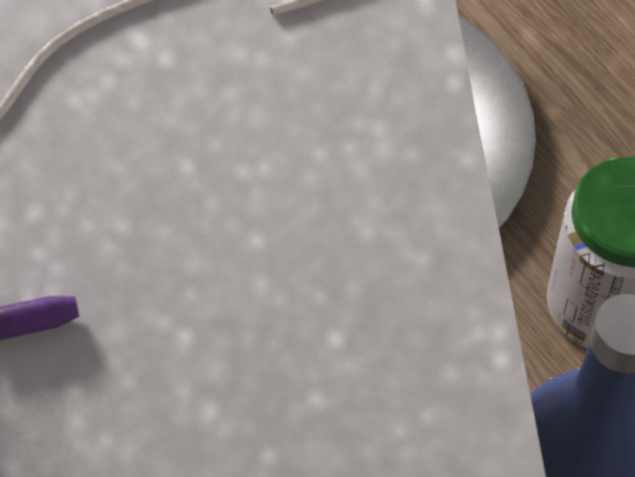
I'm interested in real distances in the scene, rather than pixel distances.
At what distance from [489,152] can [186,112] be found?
60.1 centimetres

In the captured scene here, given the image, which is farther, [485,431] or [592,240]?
[592,240]

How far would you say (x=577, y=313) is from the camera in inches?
37.86

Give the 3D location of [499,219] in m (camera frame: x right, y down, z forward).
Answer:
(0.123, -0.013, 1.023)

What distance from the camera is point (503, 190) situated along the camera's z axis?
1.039m

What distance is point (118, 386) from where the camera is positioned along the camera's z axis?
0.433m

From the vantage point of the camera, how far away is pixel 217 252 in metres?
0.456

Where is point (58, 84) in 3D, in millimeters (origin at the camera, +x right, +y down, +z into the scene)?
(-84, -50, 492)

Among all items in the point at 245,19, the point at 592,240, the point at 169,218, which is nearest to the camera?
the point at 169,218

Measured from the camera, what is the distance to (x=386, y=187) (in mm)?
469

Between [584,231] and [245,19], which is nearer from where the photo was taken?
[245,19]

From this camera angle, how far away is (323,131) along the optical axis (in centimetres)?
48.1

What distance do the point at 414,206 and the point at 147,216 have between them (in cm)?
8.2

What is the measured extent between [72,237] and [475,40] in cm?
69.1

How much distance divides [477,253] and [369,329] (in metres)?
0.042

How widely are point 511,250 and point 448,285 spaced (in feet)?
1.943

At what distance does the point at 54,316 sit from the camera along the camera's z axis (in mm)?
436

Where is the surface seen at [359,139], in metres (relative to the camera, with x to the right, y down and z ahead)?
(0.013, -0.031, 0.479)

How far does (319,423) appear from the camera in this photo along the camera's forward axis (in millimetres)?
426

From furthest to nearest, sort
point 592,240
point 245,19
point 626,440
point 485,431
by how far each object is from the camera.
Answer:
1. point 592,240
2. point 626,440
3. point 245,19
4. point 485,431

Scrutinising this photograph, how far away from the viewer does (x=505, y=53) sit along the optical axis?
112.8 cm

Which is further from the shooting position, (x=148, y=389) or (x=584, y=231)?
(x=584, y=231)

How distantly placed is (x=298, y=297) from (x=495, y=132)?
64.4cm
